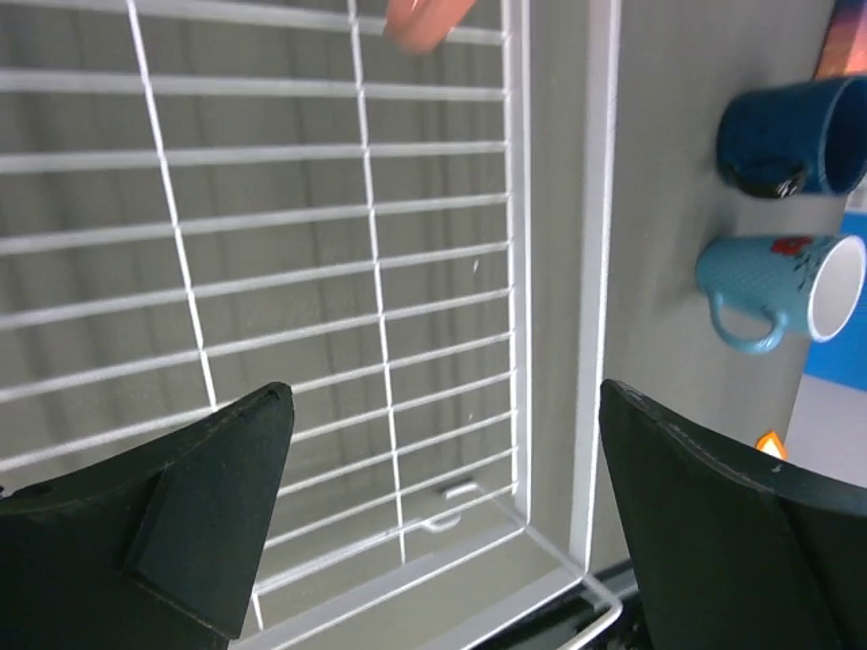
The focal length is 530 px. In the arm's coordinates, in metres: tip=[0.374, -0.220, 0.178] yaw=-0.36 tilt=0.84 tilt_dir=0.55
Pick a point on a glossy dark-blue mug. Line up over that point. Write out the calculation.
Glossy dark-blue mug: pixel (790, 141)
Going straight down, the gripper lands at: (278, 302)
Error right in the picture: about 0.369 m
Error up in the picture: about 0.092 m
Picture right, in the arm's axes = (cos(yaw), sin(yaw)) = (cos(-0.36), sin(-0.36)) = (0.936, -0.352)
Picture up, in the arm's axes = (-sin(yaw), cos(yaw)) = (0.352, 0.936)
Move = error right * picture right + error up * picture up = 0.369 * (0.936, -0.352) + 0.092 * (0.352, 0.936) = (0.378, -0.044) m
New position = tip + move = (0.374, -0.220) + (0.378, -0.044) = (0.752, -0.264) m
Length of the move = sqrt(0.378^2 + (-0.044)^2) = 0.381 m
Lined up before moving (within 0.02 m)? 0.381 >= 0.02, so no
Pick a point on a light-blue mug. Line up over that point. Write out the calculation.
Light-blue mug: pixel (799, 283)
Going straight down, the gripper lands at: (278, 302)
Error right in the picture: about 0.357 m
Error up in the picture: about -0.011 m (as if seen from straight overhead; perspective puts the point's pixel above the landing spot)
Picture right, in the arm's axes = (cos(yaw), sin(yaw)) = (cos(-0.36), sin(-0.36)) = (0.936, -0.352)
Picture up, in the arm's axes = (-sin(yaw), cos(yaw)) = (0.352, 0.936)
Move = error right * picture right + error up * picture up = 0.357 * (0.936, -0.352) + (-0.011) * (0.352, 0.936) = (0.330, -0.136) m
New position = tip + move = (0.374, -0.220) + (0.330, -0.136) = (0.704, -0.356) m
Length of the move = sqrt(0.330^2 + (-0.136)^2) = 0.357 m
Lined up before moving (within 0.02 m)? 0.357 >= 0.02, so no
